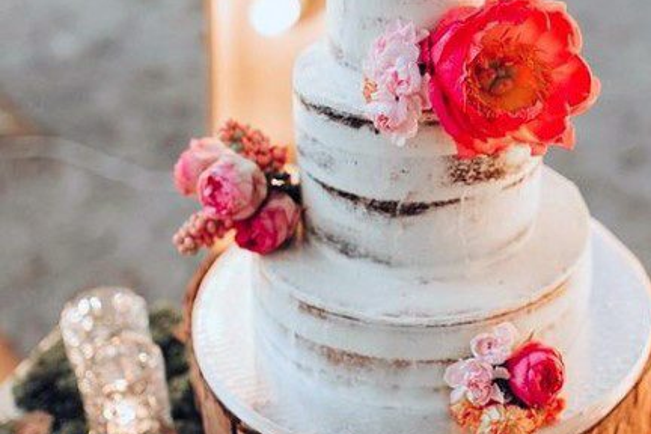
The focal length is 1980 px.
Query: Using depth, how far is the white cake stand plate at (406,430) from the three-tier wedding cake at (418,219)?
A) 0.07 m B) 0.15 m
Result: B
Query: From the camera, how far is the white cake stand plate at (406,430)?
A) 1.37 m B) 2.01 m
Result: A
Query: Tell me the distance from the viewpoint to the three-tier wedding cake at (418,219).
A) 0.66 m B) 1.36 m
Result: B
